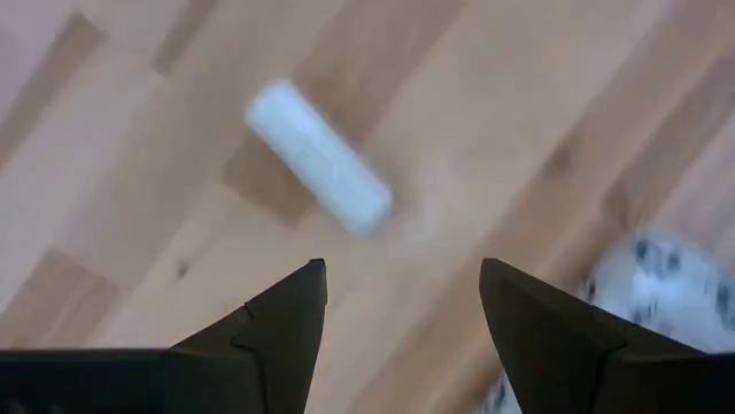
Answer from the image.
To be in line with the white stick at [320, 173], the fingertips should slide 3.3 cm left.
